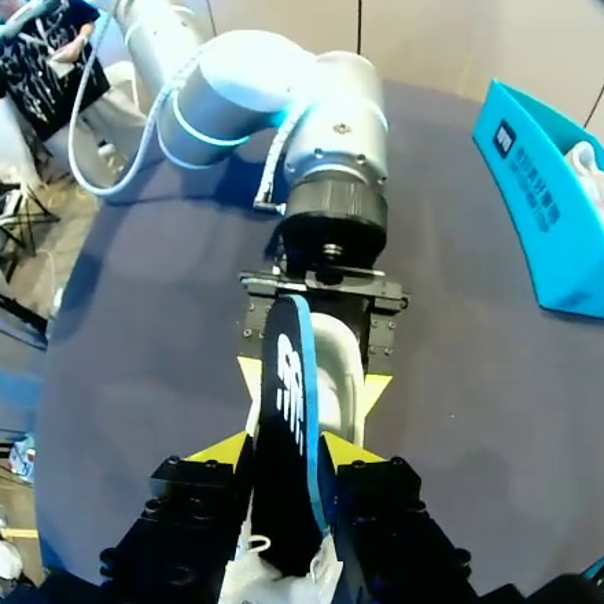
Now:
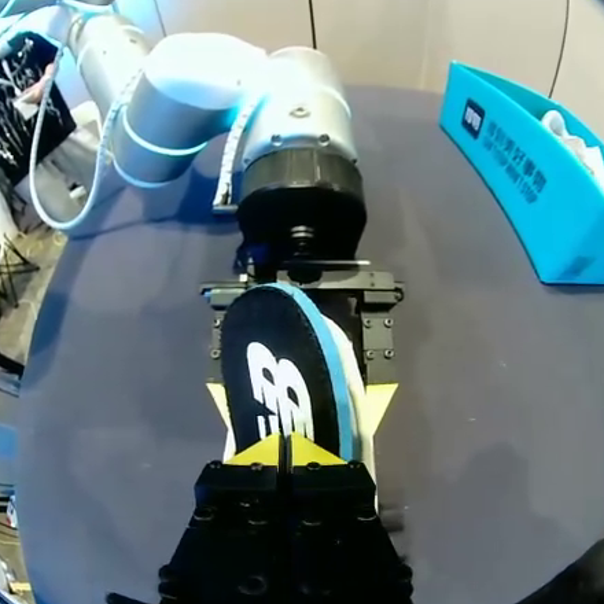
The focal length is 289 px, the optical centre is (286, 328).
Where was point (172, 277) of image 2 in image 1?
[206, 255]
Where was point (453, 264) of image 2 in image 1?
[461, 277]
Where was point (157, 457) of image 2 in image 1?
[180, 415]
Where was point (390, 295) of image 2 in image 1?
[396, 304]
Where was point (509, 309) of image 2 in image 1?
[505, 326]
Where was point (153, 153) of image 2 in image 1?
[199, 140]
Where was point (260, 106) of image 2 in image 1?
[306, 114]
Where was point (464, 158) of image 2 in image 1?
[490, 174]
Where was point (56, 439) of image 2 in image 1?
[83, 393]
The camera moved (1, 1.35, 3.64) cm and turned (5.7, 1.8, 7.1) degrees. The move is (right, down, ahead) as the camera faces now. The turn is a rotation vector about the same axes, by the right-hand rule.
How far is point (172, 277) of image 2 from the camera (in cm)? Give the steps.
Match in image 1: (206, 255)
Lens distortion: too large to triangulate
Depth: about 28.1 cm
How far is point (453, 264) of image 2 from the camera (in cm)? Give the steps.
Match in image 1: (461, 277)
Lens distortion: too large to triangulate
Depth: about 25.5 cm
